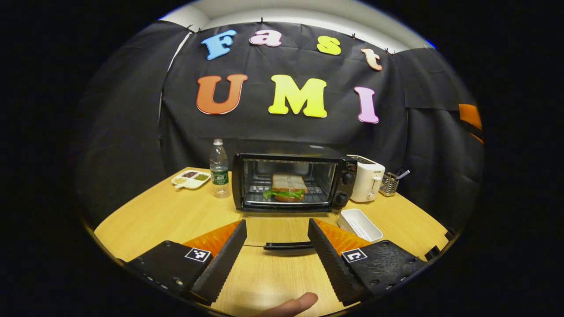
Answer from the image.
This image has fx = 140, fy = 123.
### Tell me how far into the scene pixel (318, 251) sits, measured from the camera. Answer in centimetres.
Around 10 centimetres.

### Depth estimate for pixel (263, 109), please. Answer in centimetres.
Looks like 71 centimetres.

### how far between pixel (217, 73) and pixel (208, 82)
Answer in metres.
They're about 0.09 metres apart.

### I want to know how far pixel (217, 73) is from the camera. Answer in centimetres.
Roughly 63 centimetres.

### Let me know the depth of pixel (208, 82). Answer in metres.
0.63 metres.

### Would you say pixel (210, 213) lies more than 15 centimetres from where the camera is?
yep

